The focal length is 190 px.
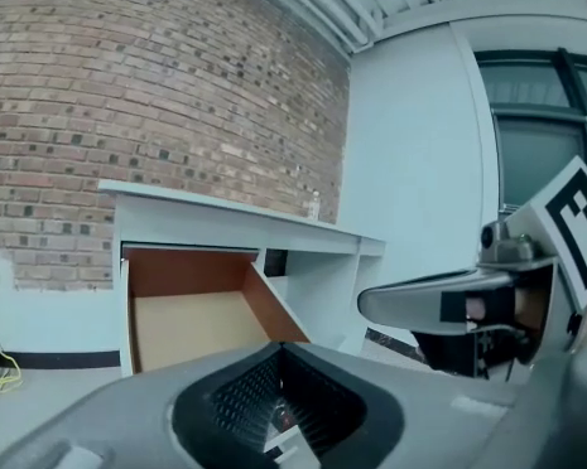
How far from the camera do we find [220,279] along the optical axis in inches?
16.31

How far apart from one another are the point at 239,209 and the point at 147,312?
0.915 ft

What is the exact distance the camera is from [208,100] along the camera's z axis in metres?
0.80

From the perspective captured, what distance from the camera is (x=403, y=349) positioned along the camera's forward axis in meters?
1.06

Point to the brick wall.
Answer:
(112, 83)

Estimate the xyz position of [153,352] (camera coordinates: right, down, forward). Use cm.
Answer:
(-23.8, 19.9, 24.1)

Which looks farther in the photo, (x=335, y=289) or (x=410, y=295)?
(x=335, y=289)

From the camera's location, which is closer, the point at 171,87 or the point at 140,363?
the point at 140,363

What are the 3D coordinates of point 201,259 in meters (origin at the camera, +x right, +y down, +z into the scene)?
(-0.187, 0.049, 0.359)

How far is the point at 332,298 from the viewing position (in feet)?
2.92

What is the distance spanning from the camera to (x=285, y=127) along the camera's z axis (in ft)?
3.76

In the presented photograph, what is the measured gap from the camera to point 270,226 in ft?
1.59

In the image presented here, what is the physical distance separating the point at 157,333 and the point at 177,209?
0.24 metres

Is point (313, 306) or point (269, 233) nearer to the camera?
point (269, 233)

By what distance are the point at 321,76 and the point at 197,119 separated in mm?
1149

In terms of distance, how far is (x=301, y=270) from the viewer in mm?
1054

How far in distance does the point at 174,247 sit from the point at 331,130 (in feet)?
5.04

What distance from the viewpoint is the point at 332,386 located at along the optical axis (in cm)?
6.0
